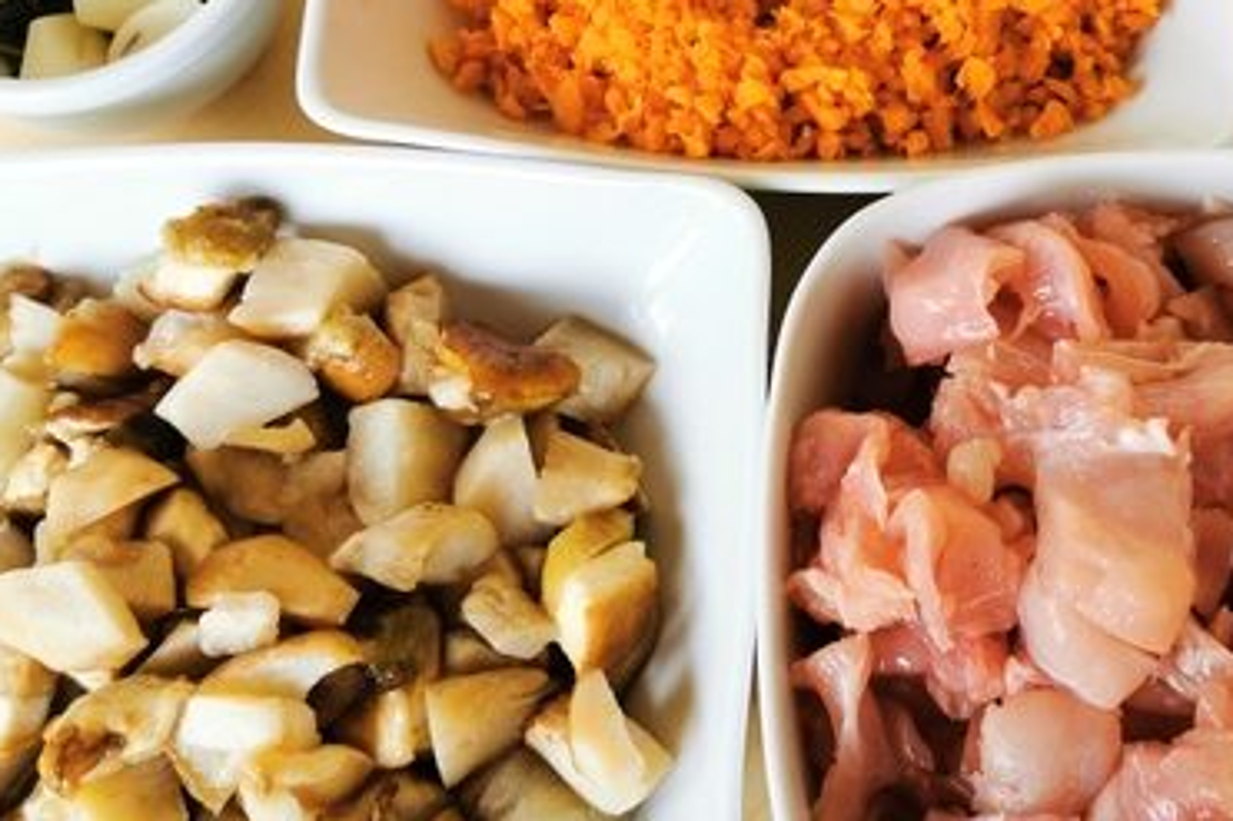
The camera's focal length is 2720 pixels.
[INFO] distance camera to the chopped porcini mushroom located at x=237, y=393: 443 millimetres
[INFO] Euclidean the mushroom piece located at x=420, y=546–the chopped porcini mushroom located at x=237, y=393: 41 millimetres
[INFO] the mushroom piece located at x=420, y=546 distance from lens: 432 millimetres
